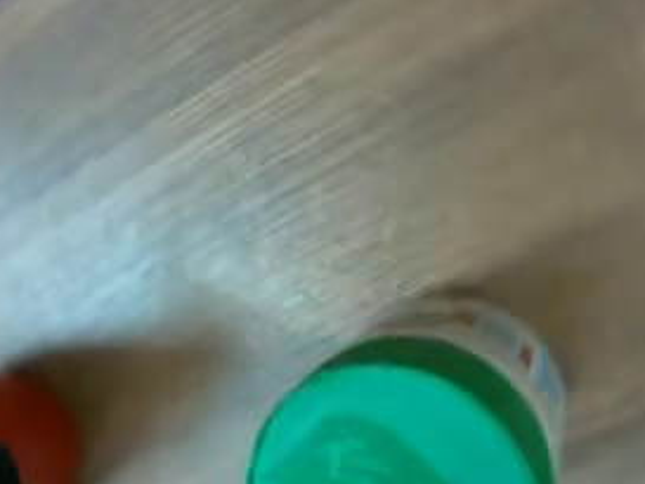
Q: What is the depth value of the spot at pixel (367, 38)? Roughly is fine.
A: approx. 0.24 meters
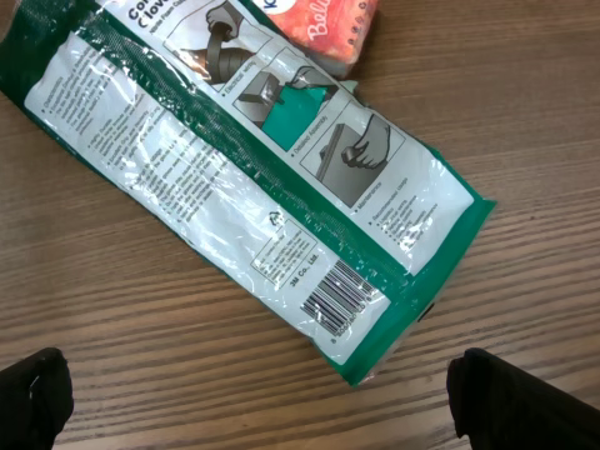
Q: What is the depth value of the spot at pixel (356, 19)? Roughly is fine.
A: approx. 0.25 meters
